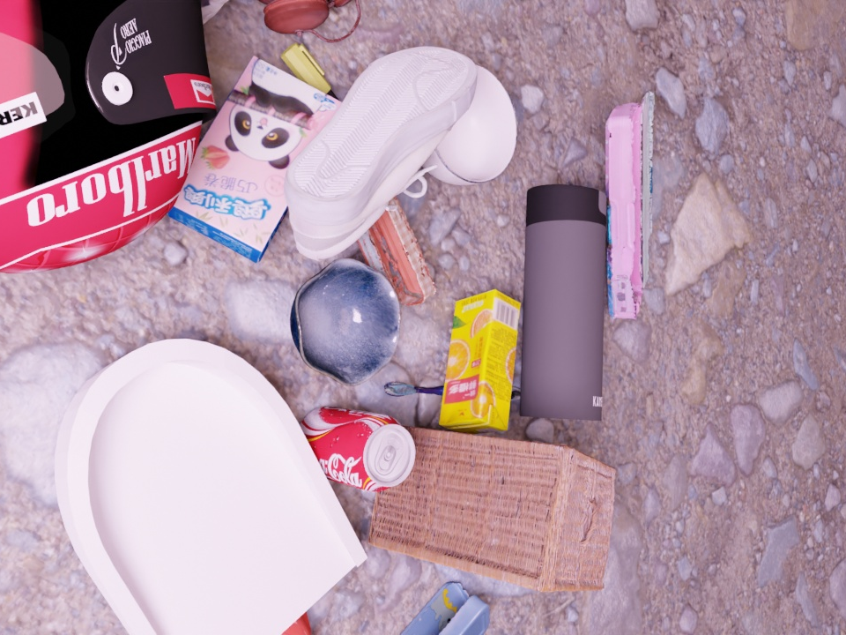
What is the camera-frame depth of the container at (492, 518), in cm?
72.2
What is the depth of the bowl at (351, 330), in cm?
71.4
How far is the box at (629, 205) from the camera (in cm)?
92.3
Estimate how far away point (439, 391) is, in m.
0.811
